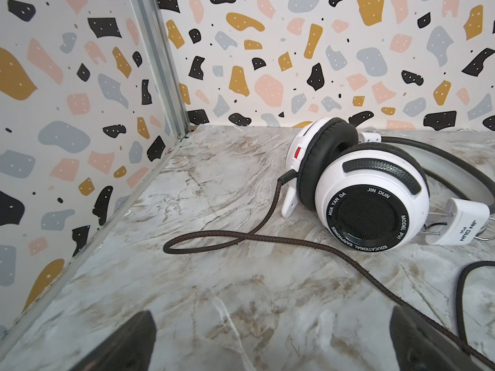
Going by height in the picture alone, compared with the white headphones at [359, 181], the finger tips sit lower.
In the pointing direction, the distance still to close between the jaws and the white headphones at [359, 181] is 114 mm.
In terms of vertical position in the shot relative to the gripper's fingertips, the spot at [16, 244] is further up.
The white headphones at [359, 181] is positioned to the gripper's right.
